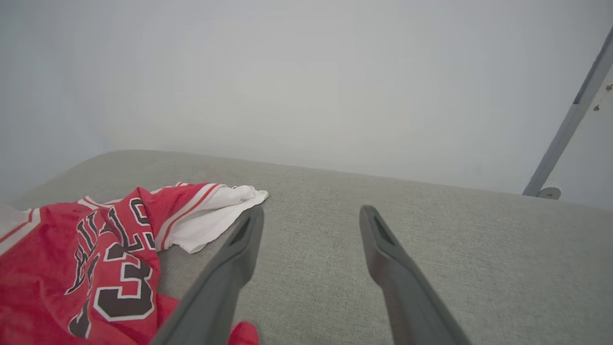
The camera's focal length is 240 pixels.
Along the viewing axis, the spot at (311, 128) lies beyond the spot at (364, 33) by 140 millimetres.
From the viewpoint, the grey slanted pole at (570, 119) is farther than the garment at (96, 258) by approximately 202 millimetres.
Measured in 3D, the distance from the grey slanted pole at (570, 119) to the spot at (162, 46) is 865 millimetres.
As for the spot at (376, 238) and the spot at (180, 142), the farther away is the spot at (180, 142).
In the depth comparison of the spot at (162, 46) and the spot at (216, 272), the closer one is the spot at (216, 272).
